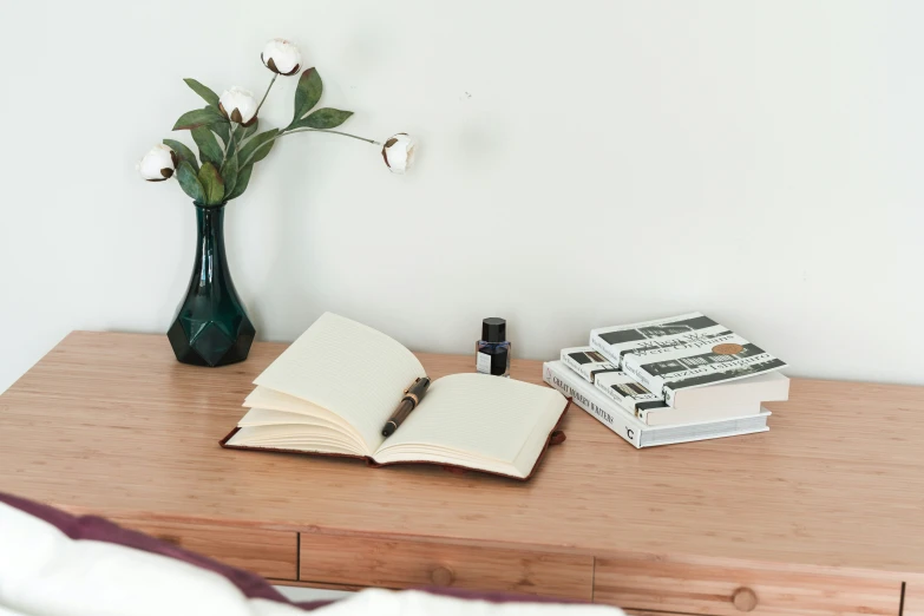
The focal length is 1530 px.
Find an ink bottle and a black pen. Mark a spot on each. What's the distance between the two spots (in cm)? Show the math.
Ink bottle: at (492, 348), depth ≈ 148.2 cm
Black pen: at (406, 405), depth ≈ 138.1 cm
Offset across the image ≈ 9.3 cm
Depth offset = 148.2 - 138.1 = 10.1 cm
Straight-line distance = √(offset across the image² + depth offset²) = √(9.3² + 10.1²) = 13.7 cm
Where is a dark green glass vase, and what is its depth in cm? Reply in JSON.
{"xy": [210, 302], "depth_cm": 150.0}
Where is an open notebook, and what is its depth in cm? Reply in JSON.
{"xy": [371, 388], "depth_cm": 137.8}
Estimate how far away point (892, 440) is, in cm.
139.2
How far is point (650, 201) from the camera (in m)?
1.519
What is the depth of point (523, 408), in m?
1.382
